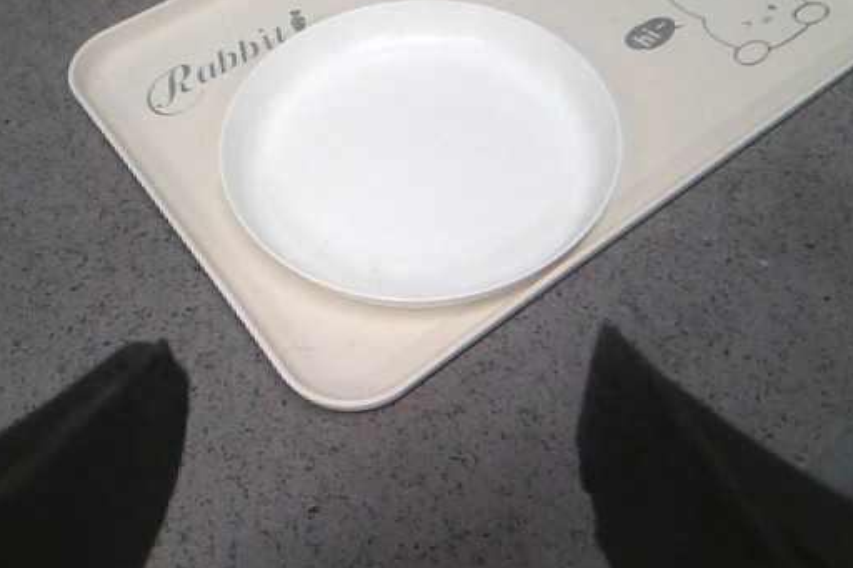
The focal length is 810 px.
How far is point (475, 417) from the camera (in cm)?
31.5
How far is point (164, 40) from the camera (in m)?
0.453
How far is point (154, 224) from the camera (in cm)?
38.0
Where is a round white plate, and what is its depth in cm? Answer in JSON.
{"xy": [420, 152], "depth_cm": 39.1}
